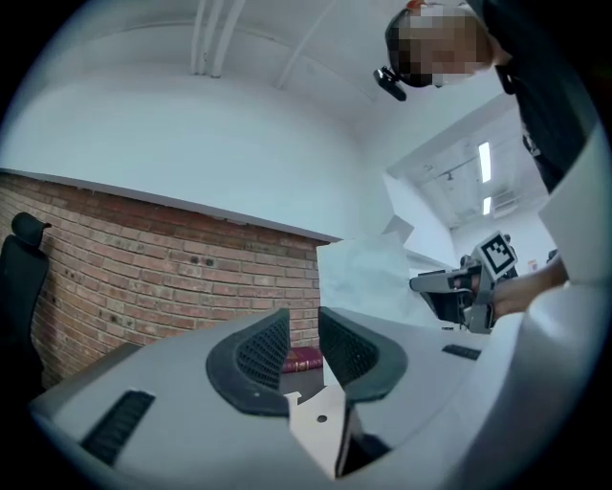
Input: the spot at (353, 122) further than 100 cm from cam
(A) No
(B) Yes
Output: (B)
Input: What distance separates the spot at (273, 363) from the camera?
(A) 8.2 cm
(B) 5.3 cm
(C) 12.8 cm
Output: (A)
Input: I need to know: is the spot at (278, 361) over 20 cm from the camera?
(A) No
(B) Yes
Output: (A)
